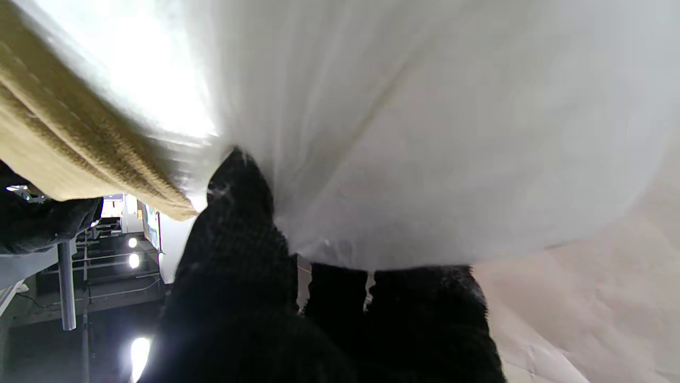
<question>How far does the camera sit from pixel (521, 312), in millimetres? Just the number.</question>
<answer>381</answer>
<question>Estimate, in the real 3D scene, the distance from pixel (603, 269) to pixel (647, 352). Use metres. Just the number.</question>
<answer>0.088</answer>
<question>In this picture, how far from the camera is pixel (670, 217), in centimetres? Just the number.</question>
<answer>28.2</answer>
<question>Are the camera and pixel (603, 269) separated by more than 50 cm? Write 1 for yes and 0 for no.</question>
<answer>0</answer>
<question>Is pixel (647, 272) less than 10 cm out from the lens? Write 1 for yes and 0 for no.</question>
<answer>0</answer>
